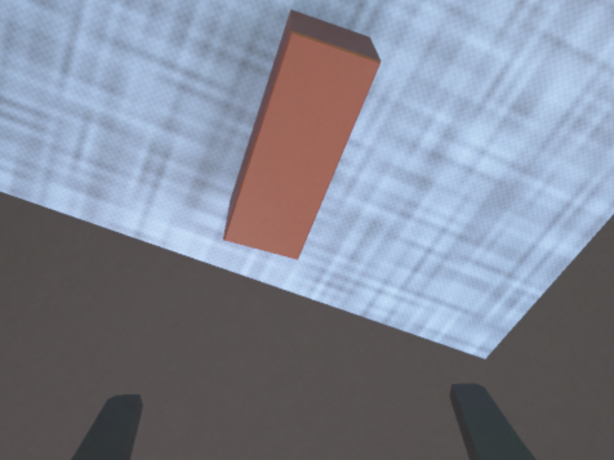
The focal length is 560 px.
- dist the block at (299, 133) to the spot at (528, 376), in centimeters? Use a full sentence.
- A string stretched from the block at (299, 133) to the spot at (528, 376) would measure 18.7 cm.
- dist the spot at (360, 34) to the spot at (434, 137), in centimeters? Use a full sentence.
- A string stretched from the spot at (360, 34) to the spot at (434, 137) would measure 4.8 cm.
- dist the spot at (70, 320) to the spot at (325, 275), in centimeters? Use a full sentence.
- A string stretched from the spot at (70, 320) to the spot at (325, 275) would measure 11.9 cm.
